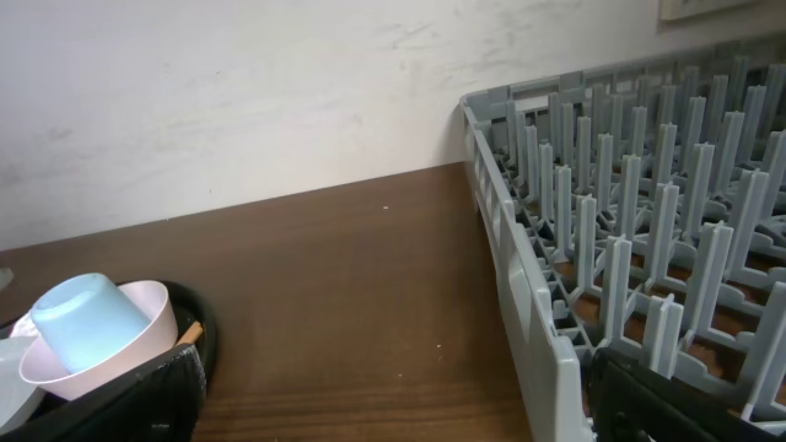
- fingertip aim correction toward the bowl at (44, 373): Left by 28.4 cm; down by 17.9 cm.
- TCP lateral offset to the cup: Left by 24.8 cm.
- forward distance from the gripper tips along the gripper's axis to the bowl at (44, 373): 16.8 cm.
